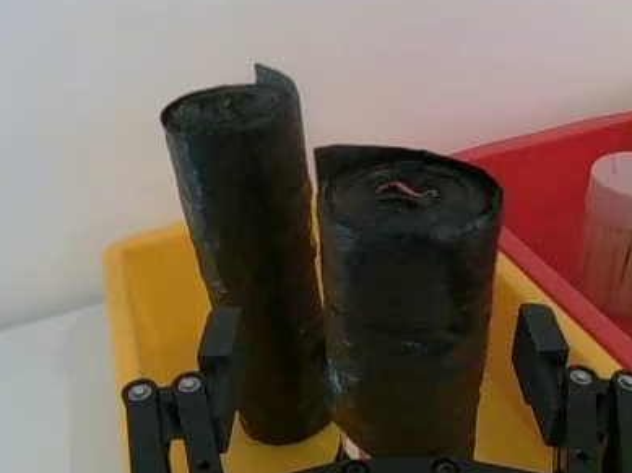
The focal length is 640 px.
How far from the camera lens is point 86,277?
1.339 feet

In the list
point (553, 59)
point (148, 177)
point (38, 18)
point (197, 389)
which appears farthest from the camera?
point (553, 59)

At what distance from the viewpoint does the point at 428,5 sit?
40.4 cm

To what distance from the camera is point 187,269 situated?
1.179 feet

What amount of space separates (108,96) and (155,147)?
3.9 cm

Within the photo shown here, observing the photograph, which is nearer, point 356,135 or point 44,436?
point 44,436

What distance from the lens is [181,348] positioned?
353mm

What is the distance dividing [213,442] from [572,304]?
0.594 ft

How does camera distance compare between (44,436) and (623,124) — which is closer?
(44,436)

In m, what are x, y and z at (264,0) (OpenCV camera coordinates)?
(-0.028, -0.129, 0.359)

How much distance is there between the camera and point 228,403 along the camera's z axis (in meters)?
0.153

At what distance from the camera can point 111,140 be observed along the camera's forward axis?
368 mm

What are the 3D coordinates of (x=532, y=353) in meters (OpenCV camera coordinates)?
(0.055, 0.030, 0.156)

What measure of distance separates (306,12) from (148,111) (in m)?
0.105

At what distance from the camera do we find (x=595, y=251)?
1.116ft

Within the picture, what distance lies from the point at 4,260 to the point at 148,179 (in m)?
0.094

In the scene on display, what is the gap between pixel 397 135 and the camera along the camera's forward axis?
1.411ft

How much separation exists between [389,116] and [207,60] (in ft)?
0.409

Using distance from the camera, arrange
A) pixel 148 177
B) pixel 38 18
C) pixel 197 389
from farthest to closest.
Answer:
pixel 148 177 > pixel 38 18 > pixel 197 389

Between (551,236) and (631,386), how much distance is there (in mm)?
311

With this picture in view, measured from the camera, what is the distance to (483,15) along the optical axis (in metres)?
0.424

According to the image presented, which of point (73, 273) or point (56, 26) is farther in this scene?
point (73, 273)

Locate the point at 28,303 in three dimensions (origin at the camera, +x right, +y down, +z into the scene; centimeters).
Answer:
(-17.4, 4.1, 40.2)
